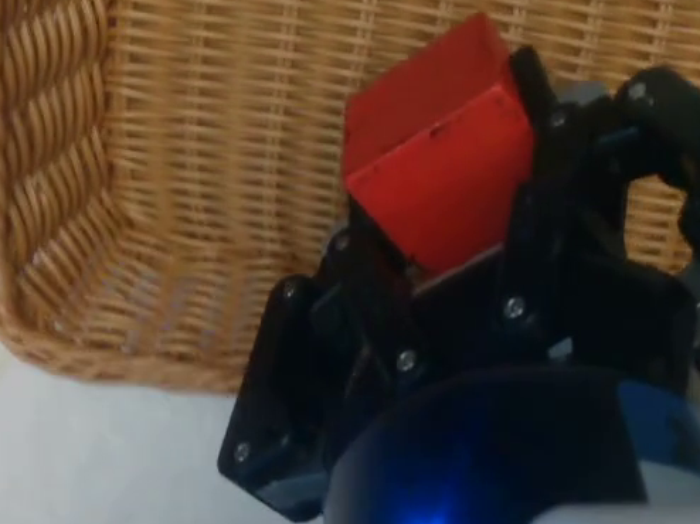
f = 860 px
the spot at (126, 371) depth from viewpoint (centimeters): 29.1
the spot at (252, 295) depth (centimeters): 31.3
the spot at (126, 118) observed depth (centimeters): 30.5
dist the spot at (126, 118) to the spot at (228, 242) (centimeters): 5.8
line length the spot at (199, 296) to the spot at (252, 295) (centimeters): 1.9
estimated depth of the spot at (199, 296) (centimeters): 31.2
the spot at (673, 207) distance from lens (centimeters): 31.8
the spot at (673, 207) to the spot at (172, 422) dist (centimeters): 21.8
